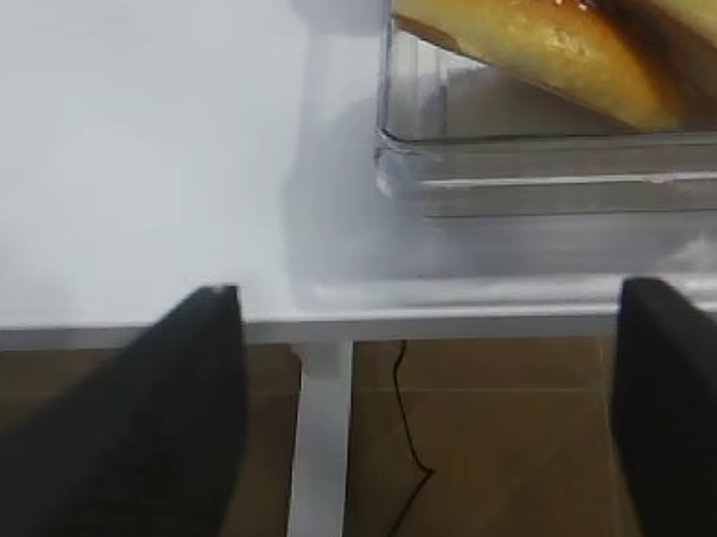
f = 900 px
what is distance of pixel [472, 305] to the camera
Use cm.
28.5 cm

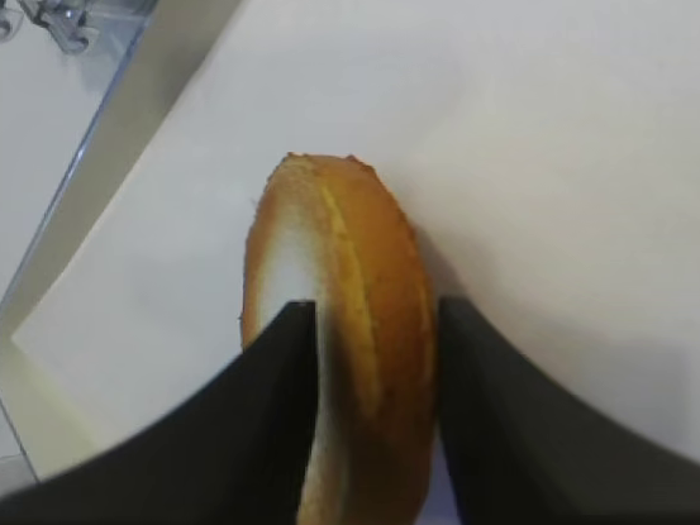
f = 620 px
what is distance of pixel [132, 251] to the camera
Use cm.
24.7 cm

